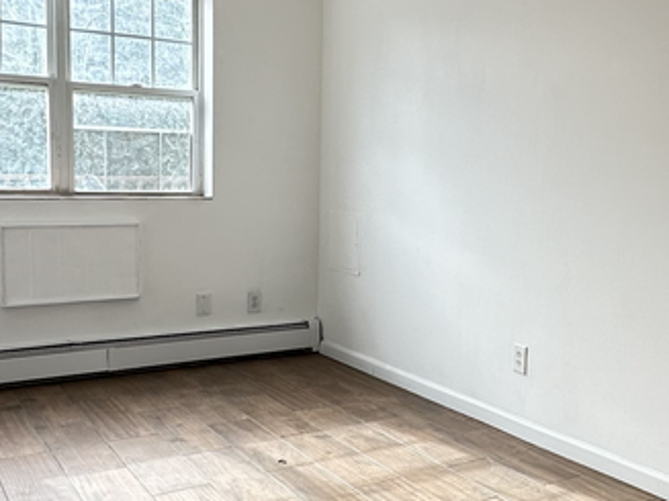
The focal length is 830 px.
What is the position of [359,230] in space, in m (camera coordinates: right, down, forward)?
(0.17, -0.12, 4.68)

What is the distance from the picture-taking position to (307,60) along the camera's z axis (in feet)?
16.2

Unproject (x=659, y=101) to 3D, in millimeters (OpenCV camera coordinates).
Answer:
(1151, -524, 2788)

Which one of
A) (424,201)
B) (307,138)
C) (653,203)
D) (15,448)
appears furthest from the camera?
(307,138)

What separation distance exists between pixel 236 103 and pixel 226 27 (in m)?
0.42

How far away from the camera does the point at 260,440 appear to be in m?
3.50

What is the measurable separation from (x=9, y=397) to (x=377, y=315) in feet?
6.11

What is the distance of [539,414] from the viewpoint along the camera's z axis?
11.2 feet

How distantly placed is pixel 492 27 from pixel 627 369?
5.22 feet

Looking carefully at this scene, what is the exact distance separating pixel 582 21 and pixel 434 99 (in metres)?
1.00

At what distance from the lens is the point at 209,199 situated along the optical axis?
15.5ft

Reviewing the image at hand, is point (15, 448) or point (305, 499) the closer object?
point (305, 499)

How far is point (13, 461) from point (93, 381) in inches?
46.0

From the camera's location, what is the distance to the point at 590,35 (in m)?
3.07

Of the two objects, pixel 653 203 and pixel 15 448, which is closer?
pixel 653 203

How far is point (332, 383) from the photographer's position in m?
4.40

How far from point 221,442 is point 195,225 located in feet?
5.21

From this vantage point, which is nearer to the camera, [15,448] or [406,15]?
[15,448]

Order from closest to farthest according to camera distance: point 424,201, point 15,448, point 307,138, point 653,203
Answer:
point 653,203, point 15,448, point 424,201, point 307,138

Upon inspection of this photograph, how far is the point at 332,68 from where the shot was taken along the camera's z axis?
4867mm

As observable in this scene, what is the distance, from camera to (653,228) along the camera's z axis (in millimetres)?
2836

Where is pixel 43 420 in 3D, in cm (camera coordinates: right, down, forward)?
(-125, 75, 379)

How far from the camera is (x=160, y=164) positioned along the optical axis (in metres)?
4.70
